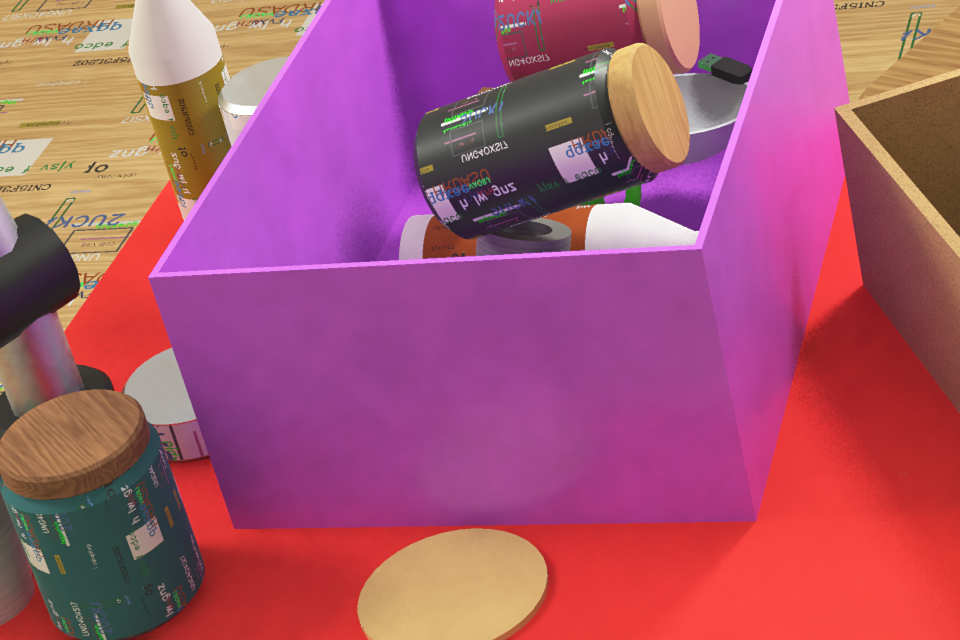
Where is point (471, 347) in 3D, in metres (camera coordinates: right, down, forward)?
(-0.004, 0.014, 1.293)

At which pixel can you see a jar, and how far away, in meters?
(551,140), 1.343 meters

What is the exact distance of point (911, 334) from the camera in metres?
1.401

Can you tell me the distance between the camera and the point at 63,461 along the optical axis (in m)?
1.296

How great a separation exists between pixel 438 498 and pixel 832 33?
16.68 inches

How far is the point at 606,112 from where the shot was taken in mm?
1330

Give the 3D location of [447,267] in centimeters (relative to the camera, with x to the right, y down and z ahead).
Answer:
(-1.6, -2.7, 126.7)

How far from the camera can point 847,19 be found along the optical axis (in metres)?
3.491

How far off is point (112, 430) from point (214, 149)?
1.344 feet

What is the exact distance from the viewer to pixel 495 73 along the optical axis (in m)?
1.663

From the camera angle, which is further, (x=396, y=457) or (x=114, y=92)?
(x=114, y=92)

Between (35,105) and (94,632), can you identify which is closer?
(94,632)

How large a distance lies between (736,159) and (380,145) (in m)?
0.391

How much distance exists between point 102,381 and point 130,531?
0.708ft

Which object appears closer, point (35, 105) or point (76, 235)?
point (76, 235)

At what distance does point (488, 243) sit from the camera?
4.675ft

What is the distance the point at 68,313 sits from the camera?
3277 millimetres

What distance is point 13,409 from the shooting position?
58.75 inches
